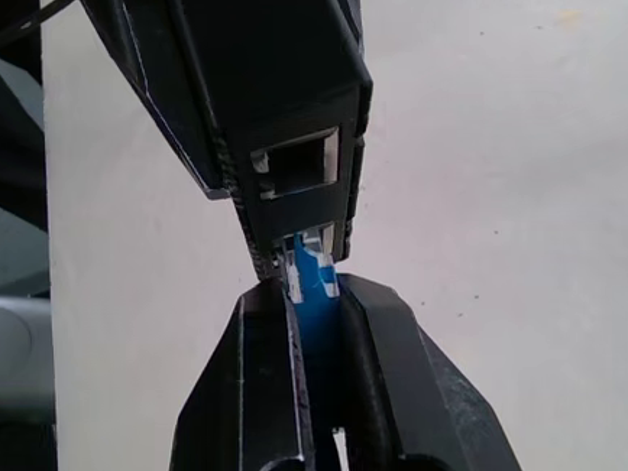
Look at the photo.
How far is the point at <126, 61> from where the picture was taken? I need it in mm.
It's 77 millimetres away.
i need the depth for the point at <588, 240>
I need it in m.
I'd estimate 0.215 metres.
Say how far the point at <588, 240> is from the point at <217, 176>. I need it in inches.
The distance is about 6.9 inches.
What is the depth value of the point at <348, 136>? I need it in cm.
It's roughly 8.0 centimetres from the lens.
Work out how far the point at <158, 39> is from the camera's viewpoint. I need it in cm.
I'd estimate 7.8 centimetres.
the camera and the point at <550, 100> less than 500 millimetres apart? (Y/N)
Y
